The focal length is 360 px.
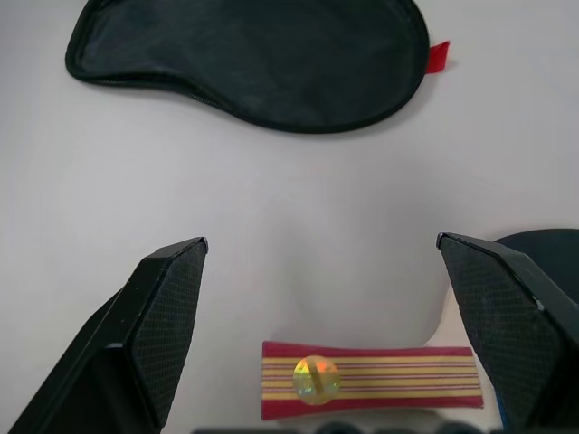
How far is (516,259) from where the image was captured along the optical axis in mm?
75

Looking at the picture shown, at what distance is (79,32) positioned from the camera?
244mm

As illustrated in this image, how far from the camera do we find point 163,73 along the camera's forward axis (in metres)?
0.23

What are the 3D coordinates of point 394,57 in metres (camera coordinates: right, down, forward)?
(0.078, -0.114, 0.253)

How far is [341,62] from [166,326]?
0.23 m

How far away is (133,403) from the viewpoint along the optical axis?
65 mm

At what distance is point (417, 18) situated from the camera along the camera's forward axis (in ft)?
0.87

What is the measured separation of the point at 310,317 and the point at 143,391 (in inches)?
4.58

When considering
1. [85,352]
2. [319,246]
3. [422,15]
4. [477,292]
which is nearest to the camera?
[85,352]

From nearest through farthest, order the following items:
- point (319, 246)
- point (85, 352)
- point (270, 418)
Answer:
point (85, 352) < point (270, 418) < point (319, 246)

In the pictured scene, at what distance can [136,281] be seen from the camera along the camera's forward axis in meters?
0.07

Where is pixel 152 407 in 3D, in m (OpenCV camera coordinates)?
(-0.025, 0.036, 0.067)

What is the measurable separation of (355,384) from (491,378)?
71 mm

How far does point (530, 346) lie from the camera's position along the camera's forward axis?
0.07 m

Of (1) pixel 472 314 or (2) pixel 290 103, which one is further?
(2) pixel 290 103

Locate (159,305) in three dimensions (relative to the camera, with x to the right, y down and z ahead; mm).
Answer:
(-24, 17, 70)

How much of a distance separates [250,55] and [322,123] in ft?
0.23

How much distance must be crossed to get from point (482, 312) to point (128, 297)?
0.08 m

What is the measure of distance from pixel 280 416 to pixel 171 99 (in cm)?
19.7

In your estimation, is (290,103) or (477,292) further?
(290,103)

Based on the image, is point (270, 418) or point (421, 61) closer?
point (270, 418)

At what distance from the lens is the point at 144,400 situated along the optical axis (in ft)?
0.21

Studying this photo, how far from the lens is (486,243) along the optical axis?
8.6cm
